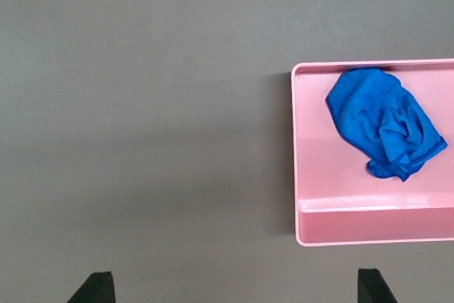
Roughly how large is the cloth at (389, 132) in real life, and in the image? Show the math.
Real size ≈ 17.8 cm
Edges: (342, 73), (419, 169)
Size in pixels = √((419 − 342)² + (169 − 73)²) = 123 px
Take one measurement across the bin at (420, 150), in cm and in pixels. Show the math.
Real size ≈ 25.6 cm
Edges: (418, 61), (423, 240)
Size in pixels = √((423 − 418)² + (240 − 61)²) = 179 px
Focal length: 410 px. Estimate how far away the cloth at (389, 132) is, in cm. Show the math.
Distance = focal length × real size ÷ size in pixels = 410 × 17.8 ÷ 123 = 59.3 cm
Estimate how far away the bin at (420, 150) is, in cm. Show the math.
Distance = focal length × real size ÷ size in pixels = 410 × 25.6 ÷ 179 = 58.6 cm
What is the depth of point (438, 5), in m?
0.595
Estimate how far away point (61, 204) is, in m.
0.643
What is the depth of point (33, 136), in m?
0.628
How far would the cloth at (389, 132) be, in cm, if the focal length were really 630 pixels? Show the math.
Distance = focal length × real size ÷ size in pixels = 630 × 17.8 ÷ 123 = 91.2 cm
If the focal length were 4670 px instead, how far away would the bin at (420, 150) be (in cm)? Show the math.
Distance = focal length × real size ÷ size in pixels = 4670 × 25.6 ÷ 179 = 667.9 cm
